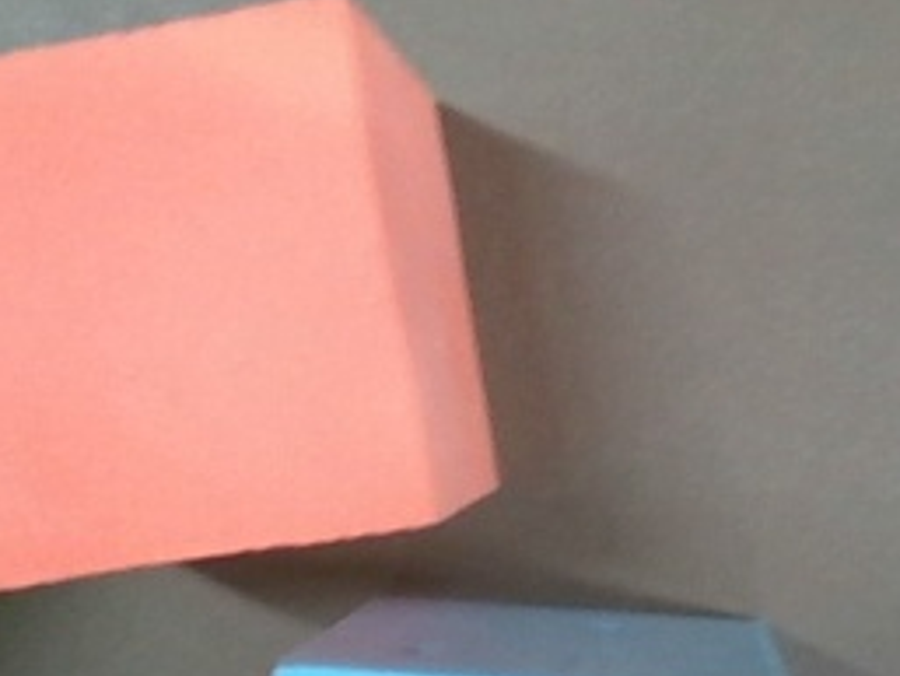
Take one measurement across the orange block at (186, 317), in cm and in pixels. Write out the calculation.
Physical size ≈ 6.1 cm
Edges: (133, 32), (231, 552)
Size in the image = √((231 - 133)² + (552 - 32)²) = 529 px
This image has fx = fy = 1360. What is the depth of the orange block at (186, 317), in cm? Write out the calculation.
Depth = focal length · physical size / size in the image = 1360 · 6.1 / 529 = 15.7 cm
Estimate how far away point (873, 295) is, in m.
0.21
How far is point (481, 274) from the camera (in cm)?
21.4
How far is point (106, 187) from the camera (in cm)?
15.7
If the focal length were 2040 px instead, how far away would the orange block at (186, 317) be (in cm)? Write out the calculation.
Depth = focal length · physical size / size in the image = 2040 · 6.1 / 529 = 23.5 cm
